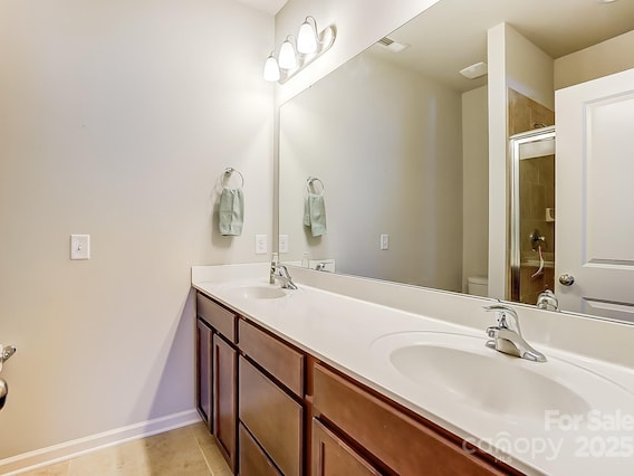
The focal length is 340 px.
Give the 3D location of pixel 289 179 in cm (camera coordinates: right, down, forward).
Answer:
(-18, -38, 220)

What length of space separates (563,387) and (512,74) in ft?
2.97

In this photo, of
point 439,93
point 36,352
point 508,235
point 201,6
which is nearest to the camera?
point 508,235

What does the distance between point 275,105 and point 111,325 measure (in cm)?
171

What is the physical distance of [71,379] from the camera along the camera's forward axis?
1684mm

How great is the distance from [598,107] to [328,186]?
4.03ft

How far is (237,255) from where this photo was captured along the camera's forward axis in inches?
86.0

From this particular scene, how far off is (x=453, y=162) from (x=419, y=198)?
20 centimetres

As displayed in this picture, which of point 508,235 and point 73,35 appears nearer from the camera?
point 508,235

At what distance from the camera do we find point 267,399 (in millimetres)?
1171

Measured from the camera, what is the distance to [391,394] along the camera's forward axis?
696 millimetres

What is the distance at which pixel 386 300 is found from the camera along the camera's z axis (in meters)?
1.46

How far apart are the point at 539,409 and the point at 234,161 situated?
6.32ft

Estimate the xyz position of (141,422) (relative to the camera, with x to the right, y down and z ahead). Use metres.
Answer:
(-0.99, 1.04, 1.86)

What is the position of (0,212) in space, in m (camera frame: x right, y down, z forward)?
(-1.47, -0.12, 1.51)

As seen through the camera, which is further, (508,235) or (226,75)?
(226,75)

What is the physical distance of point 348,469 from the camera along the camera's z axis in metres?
0.80

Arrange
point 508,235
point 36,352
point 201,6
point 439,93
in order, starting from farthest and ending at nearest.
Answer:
1. point 201,6
2. point 36,352
3. point 439,93
4. point 508,235

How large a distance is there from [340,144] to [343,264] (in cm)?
65

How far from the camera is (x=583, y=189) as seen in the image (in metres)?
0.95

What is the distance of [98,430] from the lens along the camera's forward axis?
175 cm

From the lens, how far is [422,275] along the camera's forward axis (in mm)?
1351

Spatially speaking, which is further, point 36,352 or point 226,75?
point 226,75
